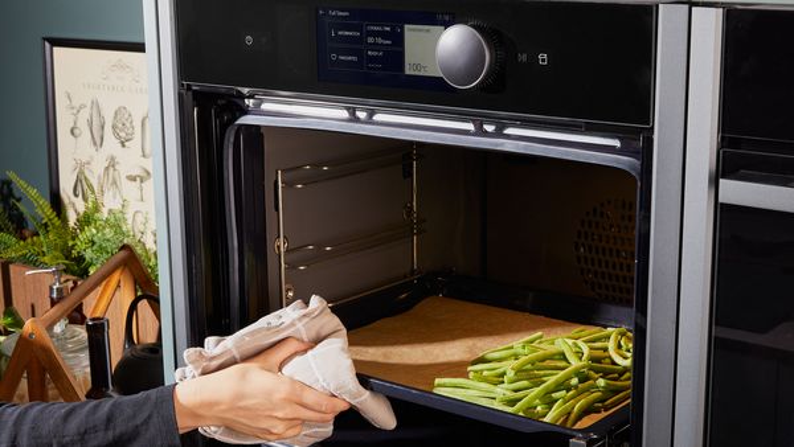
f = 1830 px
Give me the depth of the brown baking paper at pixel (443, 341).
(1) 10.90 m
(2) 5.38 m
(3) 2.65 m
(4) 22.10 m

3

How much does the oven fan cover at pixel (608, 250) measure along its longest side?
(1) 0.21 m
(2) 0.15 m

2

How long is it, the green bean at pixel (548, 386)?
(1) 0.06 m
(2) 0.04 m
(3) 0.11 m

3

How far would I have to move to get from the oven fan cover at pixel (608, 250) to the green bean at pixel (548, 386) in a straight line?
(1) 0.16 m
(2) 0.32 m

2

What's the distance from my viewpoint to the oven rack at pixel (351, 242)?
(1) 1.32 m
(2) 5.36 m
(3) 0.66 m
(4) 2.66 m

4

